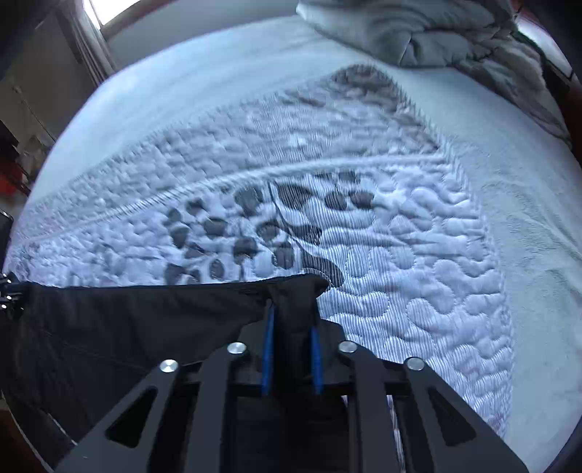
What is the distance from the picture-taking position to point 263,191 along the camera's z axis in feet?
0.608

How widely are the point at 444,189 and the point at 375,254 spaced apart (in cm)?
9.2

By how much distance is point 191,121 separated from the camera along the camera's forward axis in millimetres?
268

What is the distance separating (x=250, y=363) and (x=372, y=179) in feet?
0.530

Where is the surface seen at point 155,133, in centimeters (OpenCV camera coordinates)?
(-22.3, -18.8, 28.1)

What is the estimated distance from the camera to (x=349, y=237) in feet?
0.508

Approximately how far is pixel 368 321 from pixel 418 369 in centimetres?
6.7

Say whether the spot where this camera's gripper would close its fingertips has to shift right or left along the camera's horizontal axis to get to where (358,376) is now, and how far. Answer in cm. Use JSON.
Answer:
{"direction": "right", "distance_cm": 2.2}

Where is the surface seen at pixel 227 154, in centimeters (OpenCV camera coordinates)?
(-6.7, -9.9, 21.5)

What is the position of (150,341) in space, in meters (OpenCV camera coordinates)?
(-0.105, 0.070, 0.132)

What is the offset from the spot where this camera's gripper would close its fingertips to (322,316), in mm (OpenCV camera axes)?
(19, 7, 6)

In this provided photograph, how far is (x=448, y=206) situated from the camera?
14.9 cm

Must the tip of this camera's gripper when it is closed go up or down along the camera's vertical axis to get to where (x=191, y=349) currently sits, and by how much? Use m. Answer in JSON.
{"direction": "down", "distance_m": 0.032}

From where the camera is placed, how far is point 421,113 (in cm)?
17.8

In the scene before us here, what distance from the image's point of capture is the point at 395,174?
169 millimetres

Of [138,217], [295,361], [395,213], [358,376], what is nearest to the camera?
[358,376]

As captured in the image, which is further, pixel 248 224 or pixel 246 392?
pixel 248 224

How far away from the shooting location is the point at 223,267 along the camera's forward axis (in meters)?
0.162

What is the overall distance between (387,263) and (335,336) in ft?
0.243

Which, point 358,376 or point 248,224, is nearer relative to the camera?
point 358,376

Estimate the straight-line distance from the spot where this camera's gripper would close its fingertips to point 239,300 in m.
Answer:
0.034

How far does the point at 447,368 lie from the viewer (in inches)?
4.04

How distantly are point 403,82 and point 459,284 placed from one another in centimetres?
30.8

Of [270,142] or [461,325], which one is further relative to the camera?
[270,142]

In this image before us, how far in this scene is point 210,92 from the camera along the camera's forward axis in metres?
0.305

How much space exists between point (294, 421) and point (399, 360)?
73 mm

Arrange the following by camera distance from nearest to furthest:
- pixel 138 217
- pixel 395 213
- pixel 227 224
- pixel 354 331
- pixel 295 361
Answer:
pixel 295 361, pixel 354 331, pixel 395 213, pixel 227 224, pixel 138 217
